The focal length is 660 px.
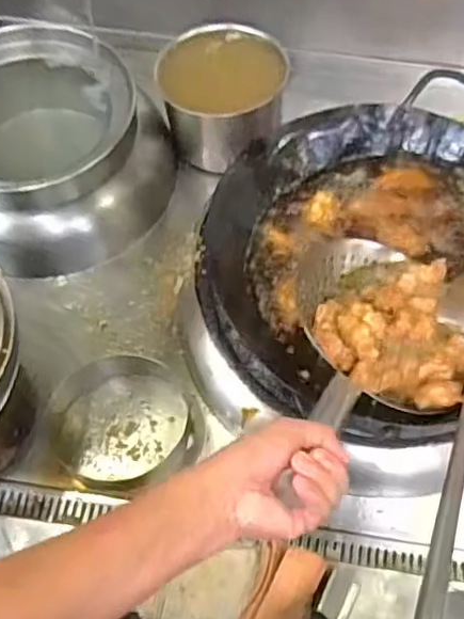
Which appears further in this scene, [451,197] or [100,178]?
[100,178]

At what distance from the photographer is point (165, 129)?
1.072m

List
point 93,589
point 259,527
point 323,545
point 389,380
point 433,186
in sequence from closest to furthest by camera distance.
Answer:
1. point 93,589
2. point 259,527
3. point 389,380
4. point 323,545
5. point 433,186

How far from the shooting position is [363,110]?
2.848 feet

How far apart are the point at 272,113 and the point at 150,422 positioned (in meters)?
0.494

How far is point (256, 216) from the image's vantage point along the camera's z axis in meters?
0.834

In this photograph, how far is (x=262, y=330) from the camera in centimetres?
77.4

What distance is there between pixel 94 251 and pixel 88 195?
0.083 meters

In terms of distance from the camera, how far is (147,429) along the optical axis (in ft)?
2.881

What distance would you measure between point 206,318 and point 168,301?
4.43 inches

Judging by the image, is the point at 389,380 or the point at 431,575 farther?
the point at 389,380

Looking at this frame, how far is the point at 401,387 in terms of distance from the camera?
0.710m

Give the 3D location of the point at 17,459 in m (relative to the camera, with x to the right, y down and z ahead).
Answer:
(-0.277, 0.196, 0.850)

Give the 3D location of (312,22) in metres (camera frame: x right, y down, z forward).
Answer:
(0.139, -0.480, 1.216)

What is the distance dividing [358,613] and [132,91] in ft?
2.536

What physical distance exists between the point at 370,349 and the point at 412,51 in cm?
72.5

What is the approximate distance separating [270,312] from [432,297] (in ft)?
0.627

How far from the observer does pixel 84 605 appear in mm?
383

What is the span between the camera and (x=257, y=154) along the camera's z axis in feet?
2.728

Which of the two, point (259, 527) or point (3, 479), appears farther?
point (3, 479)

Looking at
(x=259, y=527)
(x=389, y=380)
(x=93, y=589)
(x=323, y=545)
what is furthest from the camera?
(x=323, y=545)

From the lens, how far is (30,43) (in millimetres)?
1014

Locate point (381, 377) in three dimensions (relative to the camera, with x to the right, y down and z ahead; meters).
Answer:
(0.161, 0.074, 0.706)
